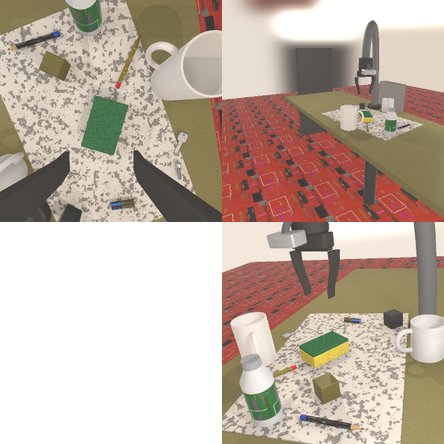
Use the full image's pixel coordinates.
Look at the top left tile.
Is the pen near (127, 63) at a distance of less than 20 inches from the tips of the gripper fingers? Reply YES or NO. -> YES
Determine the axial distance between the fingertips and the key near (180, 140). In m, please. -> Roughly 0.140 meters ahead of the tips.
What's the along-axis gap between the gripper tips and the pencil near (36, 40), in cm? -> Around 13.8 centimeters to go.
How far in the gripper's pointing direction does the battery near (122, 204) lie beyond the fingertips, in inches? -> Roughly 5.0 inches ahead of the tips.
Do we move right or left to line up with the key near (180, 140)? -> Right, no doubt.
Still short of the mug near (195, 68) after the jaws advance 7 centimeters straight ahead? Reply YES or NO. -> YES
